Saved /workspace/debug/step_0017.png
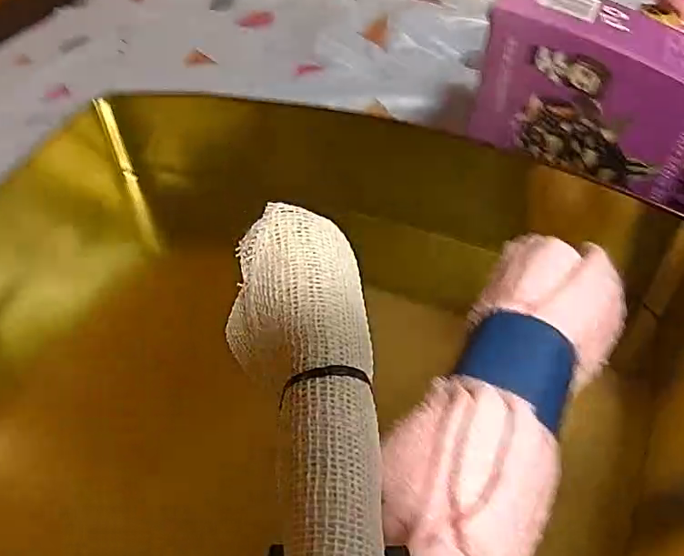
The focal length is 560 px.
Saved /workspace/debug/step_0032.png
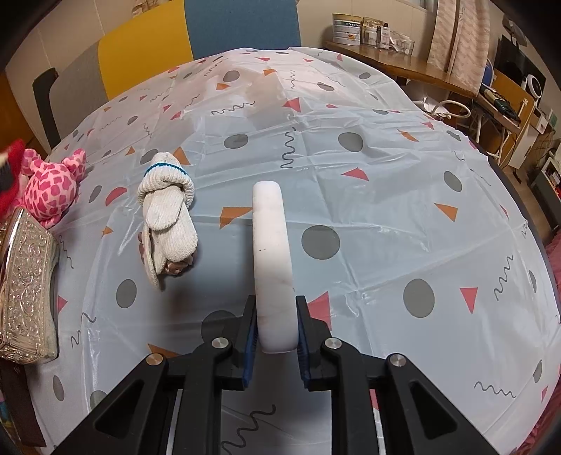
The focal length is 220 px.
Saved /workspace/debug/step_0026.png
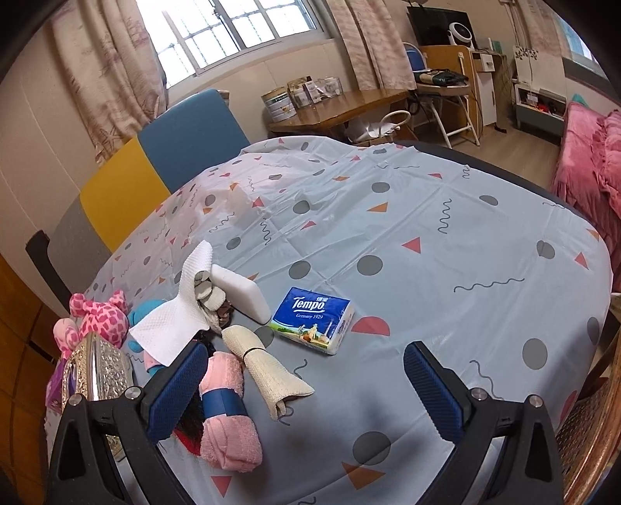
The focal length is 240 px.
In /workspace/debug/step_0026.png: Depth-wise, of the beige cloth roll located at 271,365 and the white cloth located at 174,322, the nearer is the beige cloth roll.
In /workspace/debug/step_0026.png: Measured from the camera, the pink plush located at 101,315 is 324 mm away.
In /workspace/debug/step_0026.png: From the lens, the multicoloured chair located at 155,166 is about 735 mm away.
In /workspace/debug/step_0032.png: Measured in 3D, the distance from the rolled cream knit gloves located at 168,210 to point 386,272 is 172 mm.
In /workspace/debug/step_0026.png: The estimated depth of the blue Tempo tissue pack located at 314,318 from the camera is 226 mm.
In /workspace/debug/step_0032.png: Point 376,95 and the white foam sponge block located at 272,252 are 435 mm apart.
